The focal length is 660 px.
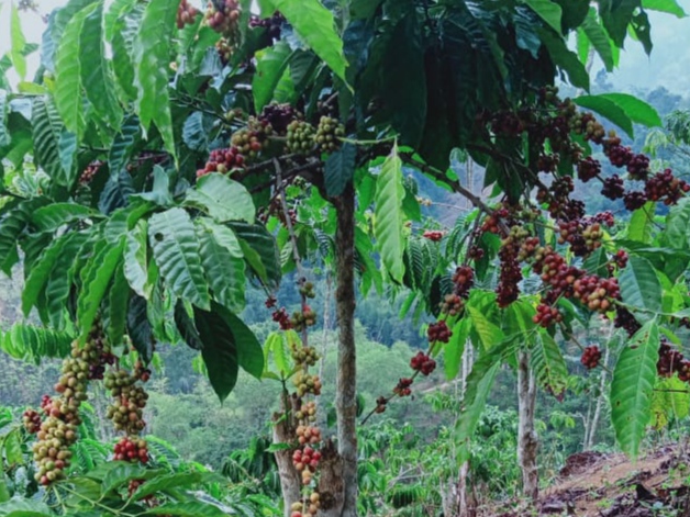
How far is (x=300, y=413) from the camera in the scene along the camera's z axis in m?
0.78

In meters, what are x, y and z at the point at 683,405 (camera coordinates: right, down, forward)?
(0.87, 0.38, 1.73)

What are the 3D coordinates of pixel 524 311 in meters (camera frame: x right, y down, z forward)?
(0.36, 0.11, 1.35)

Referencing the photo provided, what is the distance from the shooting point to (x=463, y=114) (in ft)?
2.76

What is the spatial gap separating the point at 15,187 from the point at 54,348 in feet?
4.13

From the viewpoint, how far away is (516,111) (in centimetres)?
94

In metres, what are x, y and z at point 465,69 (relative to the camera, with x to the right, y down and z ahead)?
(0.15, -0.23, 0.82)

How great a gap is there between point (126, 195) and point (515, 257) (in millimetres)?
518

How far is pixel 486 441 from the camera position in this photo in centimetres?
681

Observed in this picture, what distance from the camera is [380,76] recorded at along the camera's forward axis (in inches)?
32.7

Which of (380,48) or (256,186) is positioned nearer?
(380,48)

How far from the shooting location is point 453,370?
4.58 ft

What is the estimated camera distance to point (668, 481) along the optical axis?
3.23m

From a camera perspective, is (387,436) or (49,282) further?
(387,436)

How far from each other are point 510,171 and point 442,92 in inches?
9.0

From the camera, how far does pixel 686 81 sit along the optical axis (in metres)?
42.1

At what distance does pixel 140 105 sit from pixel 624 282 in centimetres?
56

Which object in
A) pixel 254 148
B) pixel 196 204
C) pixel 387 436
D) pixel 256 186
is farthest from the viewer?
pixel 387 436

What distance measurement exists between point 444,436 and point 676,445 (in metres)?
1.88

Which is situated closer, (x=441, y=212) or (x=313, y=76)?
(x=313, y=76)

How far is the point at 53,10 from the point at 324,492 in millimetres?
724

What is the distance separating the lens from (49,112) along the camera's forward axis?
31.5 inches

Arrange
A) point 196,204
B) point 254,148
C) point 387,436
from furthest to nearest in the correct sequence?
1. point 387,436
2. point 254,148
3. point 196,204
